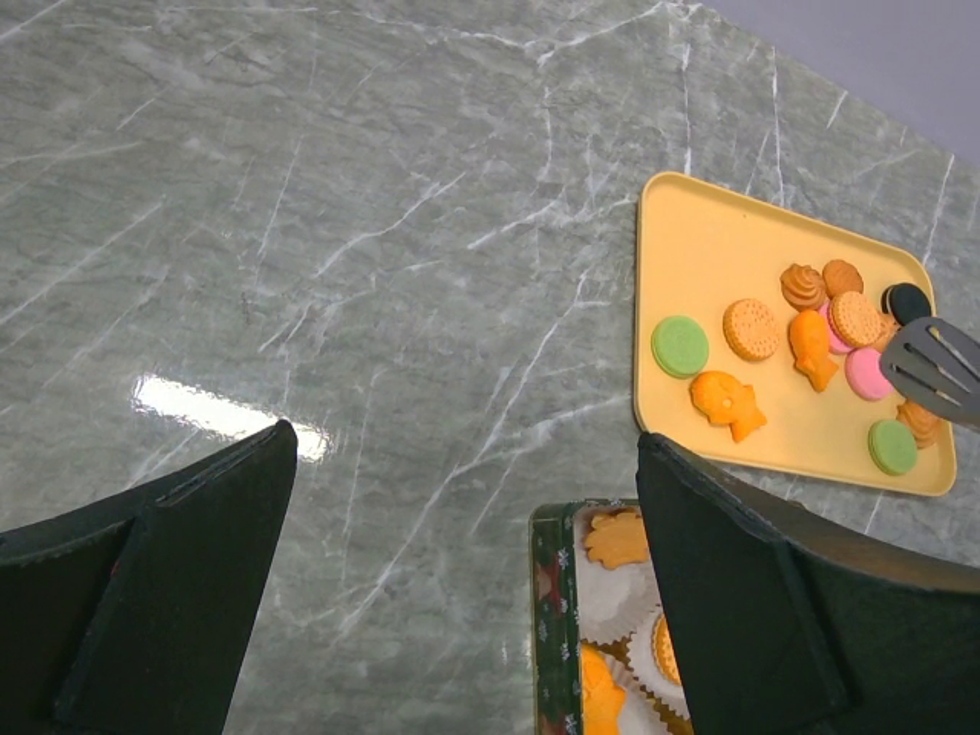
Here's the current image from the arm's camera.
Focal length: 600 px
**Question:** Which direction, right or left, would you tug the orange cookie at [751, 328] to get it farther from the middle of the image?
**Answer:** Right

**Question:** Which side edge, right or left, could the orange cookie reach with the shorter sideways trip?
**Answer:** Right

